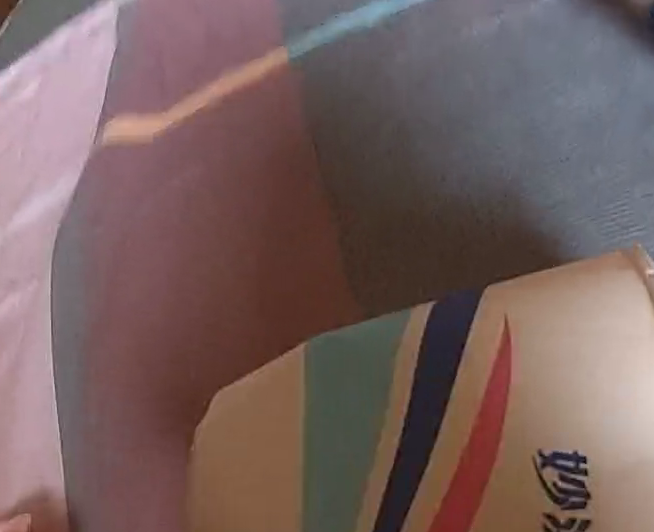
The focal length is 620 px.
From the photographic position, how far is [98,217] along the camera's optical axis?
0.264m

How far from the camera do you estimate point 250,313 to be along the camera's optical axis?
19.3 centimetres

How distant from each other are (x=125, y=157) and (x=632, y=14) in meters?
0.226

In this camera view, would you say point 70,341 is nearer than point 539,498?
No

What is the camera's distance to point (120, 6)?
42.4 centimetres

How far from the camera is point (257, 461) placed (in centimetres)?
9.6

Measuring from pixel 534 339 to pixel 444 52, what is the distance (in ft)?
0.562

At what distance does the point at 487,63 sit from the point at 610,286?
152mm

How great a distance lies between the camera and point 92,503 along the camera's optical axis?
0.181 m

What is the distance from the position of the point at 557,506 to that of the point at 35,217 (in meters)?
0.295

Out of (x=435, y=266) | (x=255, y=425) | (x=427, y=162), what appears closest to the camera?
(x=255, y=425)

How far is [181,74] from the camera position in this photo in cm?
30.4

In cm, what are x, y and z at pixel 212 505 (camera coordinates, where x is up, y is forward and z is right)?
(-3.9, 9.7, -2.0)

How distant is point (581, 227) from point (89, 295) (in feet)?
0.603

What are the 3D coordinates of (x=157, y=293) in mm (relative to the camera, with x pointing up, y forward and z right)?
(-8, 217, -62)

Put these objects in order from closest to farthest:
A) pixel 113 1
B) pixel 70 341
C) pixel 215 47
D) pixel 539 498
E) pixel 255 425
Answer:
pixel 539 498, pixel 255 425, pixel 70 341, pixel 215 47, pixel 113 1

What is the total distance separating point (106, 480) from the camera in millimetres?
183

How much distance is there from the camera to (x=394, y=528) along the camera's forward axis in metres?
0.078

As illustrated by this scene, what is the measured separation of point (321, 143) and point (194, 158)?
2.42 inches

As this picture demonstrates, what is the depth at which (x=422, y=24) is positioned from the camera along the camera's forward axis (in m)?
0.243

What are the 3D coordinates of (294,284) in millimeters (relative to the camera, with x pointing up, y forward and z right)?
(-6, 191, -10)

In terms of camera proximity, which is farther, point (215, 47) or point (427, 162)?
point (215, 47)

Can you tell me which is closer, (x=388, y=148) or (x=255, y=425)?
(x=255, y=425)
